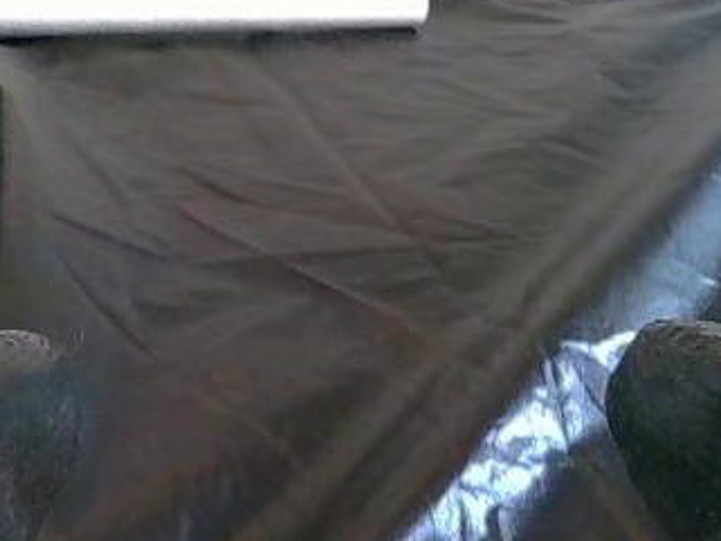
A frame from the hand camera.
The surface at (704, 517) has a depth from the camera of 86 millimeters.
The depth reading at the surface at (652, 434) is 96 millimeters.
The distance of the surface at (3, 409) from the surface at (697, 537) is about 65 millimeters.
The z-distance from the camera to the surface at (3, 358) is 81 millimeters.
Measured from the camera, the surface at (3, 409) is 77 millimeters away.
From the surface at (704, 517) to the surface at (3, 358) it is 66 millimeters.
